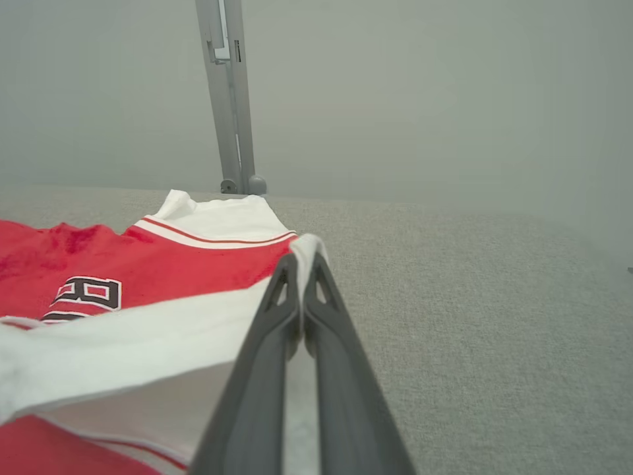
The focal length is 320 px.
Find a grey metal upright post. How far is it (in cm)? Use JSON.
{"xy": [227, 99], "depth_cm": 55.5}
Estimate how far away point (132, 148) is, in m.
0.629
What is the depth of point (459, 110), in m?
0.520
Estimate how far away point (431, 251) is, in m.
0.301
